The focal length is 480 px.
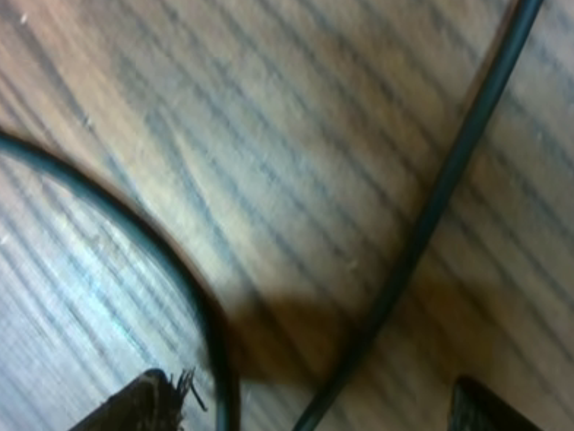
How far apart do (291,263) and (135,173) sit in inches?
1.52

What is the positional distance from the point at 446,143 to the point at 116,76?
6.8 centimetres

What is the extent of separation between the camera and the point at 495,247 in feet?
0.301

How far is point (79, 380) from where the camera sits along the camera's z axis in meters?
0.116

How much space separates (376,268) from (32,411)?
93 mm

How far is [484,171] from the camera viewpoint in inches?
3.53

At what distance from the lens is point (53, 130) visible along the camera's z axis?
0.105 metres

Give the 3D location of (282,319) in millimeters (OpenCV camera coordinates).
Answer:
(-1, 23, 104)

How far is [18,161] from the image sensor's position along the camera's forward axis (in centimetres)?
10.8

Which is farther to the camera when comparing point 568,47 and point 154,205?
point 154,205

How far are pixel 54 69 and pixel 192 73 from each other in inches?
1.19

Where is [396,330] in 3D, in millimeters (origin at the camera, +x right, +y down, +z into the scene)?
(23, 25, 99)

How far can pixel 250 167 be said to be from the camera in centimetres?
9.9

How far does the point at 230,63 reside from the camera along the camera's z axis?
0.095 m

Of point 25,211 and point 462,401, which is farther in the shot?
point 25,211

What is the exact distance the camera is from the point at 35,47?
0.103 meters

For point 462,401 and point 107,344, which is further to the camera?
point 107,344

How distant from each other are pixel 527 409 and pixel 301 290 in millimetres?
55

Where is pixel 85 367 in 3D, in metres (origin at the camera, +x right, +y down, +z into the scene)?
(-0.048, 0.036, 0.116)

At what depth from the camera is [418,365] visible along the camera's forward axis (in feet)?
0.327
